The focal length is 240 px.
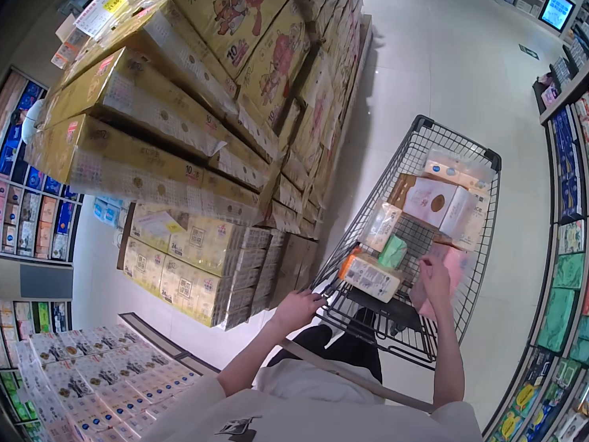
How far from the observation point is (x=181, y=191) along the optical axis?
36.8 cm

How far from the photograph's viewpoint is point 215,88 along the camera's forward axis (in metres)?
0.37

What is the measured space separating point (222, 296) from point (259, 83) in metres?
0.57

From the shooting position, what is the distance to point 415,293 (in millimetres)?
859

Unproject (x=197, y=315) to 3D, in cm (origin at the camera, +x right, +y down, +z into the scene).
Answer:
(-27.5, 26.1, 60.5)

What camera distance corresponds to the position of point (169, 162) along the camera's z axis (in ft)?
1.11

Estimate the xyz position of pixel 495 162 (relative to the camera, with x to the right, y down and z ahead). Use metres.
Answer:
(0.689, -0.205, 0.611)

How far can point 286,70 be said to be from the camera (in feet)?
2.08

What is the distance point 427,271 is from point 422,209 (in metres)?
0.26

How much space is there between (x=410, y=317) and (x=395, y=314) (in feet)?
0.25

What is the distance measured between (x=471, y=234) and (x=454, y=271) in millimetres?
130

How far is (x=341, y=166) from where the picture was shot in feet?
5.21

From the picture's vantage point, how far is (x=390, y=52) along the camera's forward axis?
5.121 ft

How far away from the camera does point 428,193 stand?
2.387 ft

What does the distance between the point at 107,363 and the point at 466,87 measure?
3239mm

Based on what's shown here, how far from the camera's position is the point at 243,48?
16.73 inches

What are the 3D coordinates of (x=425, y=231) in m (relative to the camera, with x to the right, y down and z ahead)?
(0.555, 0.044, 0.925)
